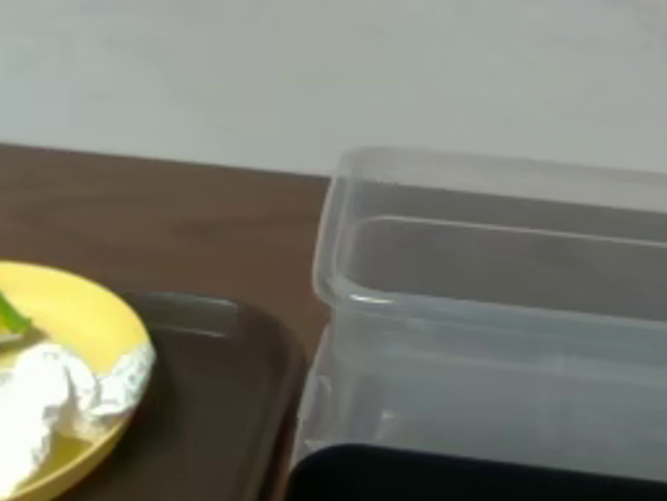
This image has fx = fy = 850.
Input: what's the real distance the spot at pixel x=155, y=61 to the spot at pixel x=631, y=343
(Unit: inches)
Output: 16.6 in.
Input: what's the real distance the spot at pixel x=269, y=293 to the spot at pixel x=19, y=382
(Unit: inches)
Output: 6.2 in.
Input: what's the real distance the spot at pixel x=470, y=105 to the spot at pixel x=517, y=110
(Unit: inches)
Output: 1.3 in.
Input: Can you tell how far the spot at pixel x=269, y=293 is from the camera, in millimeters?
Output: 475 mm.
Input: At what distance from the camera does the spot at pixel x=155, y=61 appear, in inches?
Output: 23.6 in.
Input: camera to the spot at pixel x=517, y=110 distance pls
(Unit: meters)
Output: 0.589 m.
